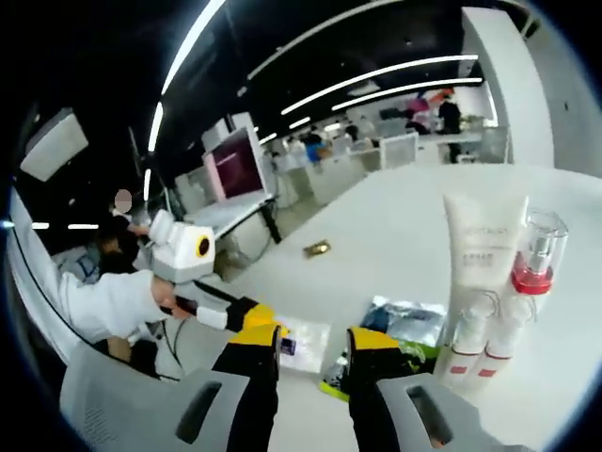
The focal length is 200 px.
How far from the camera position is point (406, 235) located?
1.318 ft

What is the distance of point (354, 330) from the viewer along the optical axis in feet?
0.326

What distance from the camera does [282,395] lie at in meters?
0.182

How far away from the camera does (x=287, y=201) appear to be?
362.5 centimetres

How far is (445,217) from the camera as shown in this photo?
15.86 inches

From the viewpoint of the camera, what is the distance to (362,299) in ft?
0.960

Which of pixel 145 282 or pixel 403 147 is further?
pixel 403 147

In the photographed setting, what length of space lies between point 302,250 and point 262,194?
227 mm

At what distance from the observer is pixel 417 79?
8.228 feet

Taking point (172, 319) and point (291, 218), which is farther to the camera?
point (291, 218)

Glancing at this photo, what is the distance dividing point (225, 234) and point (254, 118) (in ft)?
13.744

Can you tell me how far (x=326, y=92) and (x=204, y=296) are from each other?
4278 millimetres

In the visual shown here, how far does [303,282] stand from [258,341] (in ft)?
1.000

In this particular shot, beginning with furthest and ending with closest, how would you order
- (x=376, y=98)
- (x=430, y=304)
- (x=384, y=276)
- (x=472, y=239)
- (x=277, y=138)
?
(x=277, y=138) > (x=376, y=98) > (x=384, y=276) > (x=430, y=304) > (x=472, y=239)

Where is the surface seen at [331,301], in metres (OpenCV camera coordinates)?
(0.029, 0.109, 0.313)

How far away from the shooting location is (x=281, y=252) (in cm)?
53.3

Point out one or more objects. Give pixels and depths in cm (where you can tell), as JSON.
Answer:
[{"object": "tall white tube", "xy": [482, 247], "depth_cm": 9.2}, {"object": "red band", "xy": [532, 282]}]

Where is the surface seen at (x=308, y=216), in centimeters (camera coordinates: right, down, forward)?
(-7.9, -27.4, 290.0)
